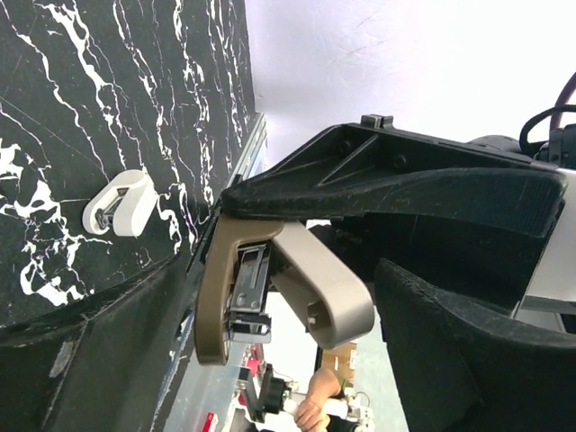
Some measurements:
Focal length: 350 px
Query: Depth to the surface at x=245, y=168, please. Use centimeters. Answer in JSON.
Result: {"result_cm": 69.4}
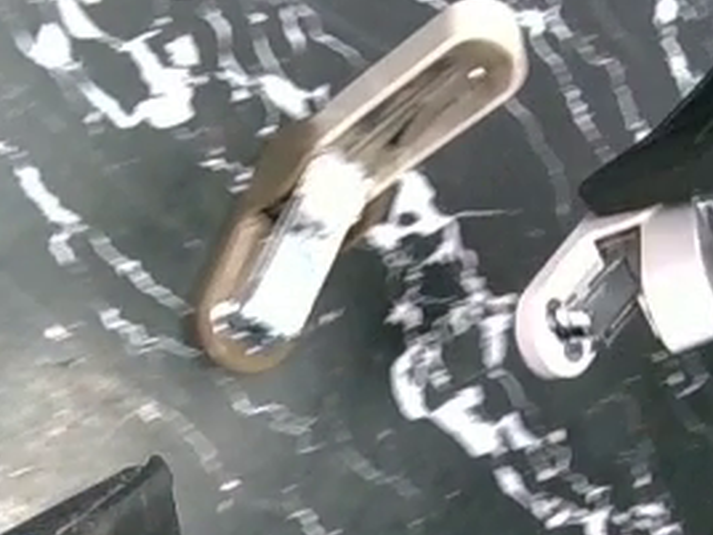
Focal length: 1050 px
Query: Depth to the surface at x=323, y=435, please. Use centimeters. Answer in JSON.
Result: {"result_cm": 29.2}
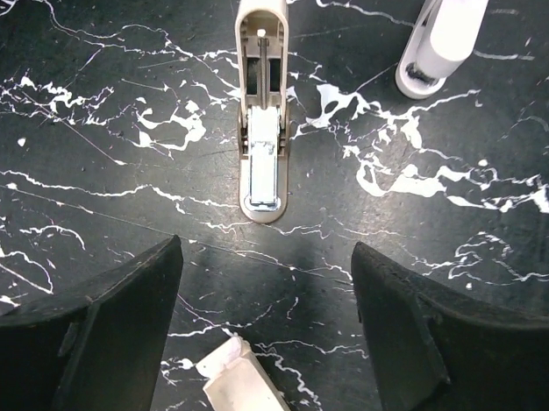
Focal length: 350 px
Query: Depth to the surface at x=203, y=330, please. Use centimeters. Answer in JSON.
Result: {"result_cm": 19.2}
